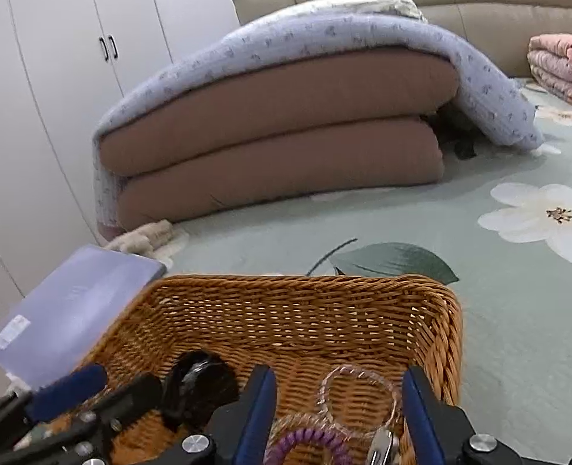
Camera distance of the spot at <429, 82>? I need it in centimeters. 45.9 cm
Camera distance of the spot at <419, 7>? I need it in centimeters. 120.5 cm
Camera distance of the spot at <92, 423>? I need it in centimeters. 12.4 cm
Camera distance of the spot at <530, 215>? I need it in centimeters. 36.1 cm
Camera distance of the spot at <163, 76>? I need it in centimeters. 54.9 cm
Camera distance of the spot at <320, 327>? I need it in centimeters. 26.5 cm
